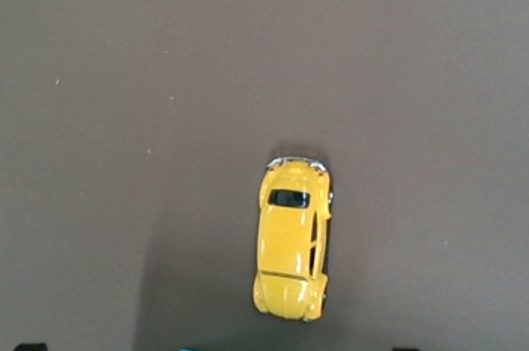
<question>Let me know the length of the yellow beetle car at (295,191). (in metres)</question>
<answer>Around 0.106 metres</answer>
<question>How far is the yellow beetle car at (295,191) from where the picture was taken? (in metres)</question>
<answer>Around 0.365 metres</answer>
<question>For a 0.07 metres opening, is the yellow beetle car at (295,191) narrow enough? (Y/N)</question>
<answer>Y</answer>
